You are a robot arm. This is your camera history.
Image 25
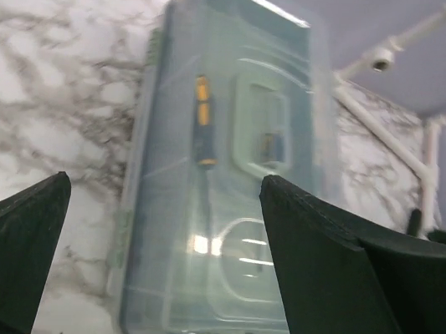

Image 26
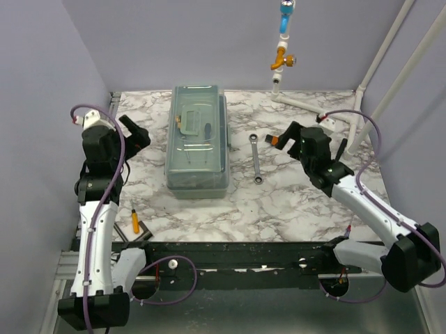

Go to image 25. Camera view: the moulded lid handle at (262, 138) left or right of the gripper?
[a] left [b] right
b

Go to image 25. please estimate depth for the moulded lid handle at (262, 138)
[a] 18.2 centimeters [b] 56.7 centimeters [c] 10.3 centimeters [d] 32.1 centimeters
d

